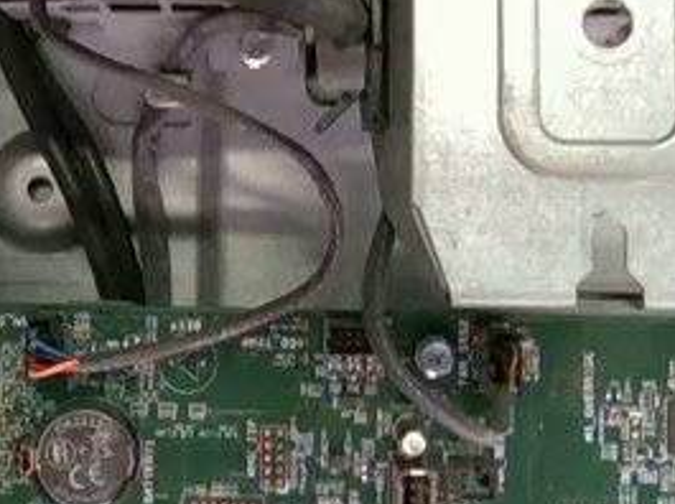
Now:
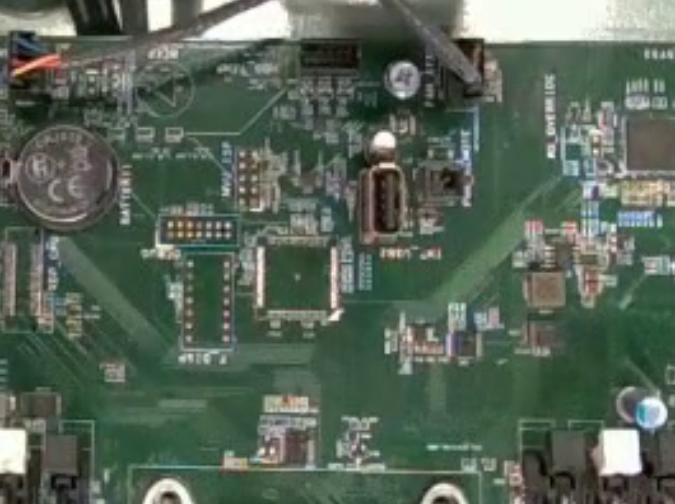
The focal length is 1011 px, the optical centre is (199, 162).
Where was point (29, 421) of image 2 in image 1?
out of view
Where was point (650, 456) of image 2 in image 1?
out of view
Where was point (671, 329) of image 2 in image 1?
out of view
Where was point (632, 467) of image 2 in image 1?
out of view
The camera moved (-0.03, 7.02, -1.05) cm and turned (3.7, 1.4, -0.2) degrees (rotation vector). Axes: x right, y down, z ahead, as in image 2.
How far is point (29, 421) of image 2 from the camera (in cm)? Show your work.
Match in image 1: out of view, so can't triangulate
Estimated depth ≈ 20.7 cm
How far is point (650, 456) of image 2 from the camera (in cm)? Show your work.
Match in image 1: out of view, so can't triangulate
Estimated depth ≈ 18.9 cm
